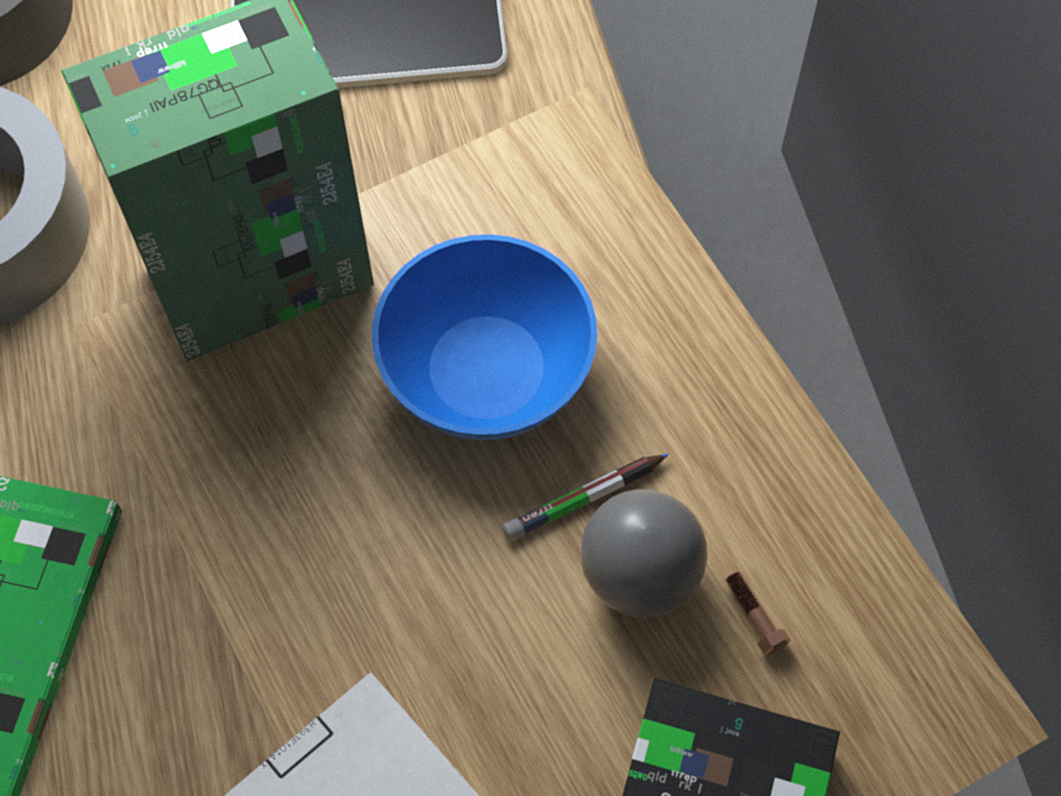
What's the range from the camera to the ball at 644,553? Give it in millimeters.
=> The depth is 693 mm.
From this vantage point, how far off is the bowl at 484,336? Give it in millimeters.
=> That's 795 mm.
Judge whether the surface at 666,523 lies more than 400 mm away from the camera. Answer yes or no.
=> yes
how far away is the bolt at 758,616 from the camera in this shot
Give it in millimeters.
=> The bolt at 758,616 sits about 727 mm away.
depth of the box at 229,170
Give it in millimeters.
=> It's roughly 677 mm from the lens.
